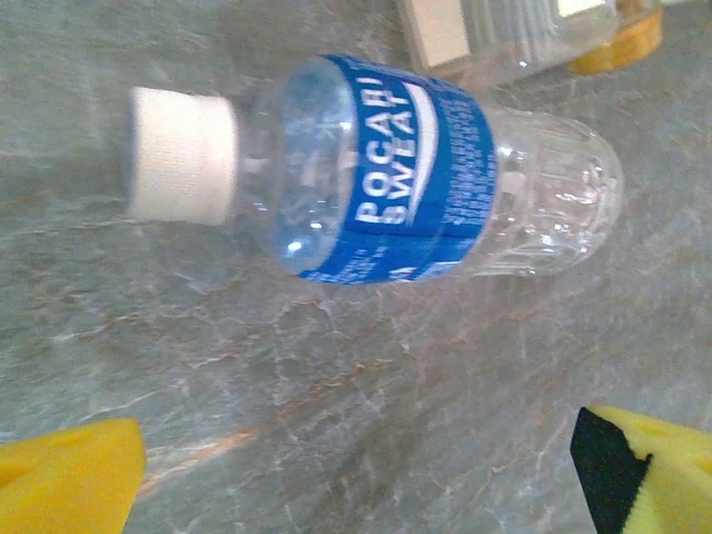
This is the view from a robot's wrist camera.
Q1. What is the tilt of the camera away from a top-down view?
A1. 35 degrees

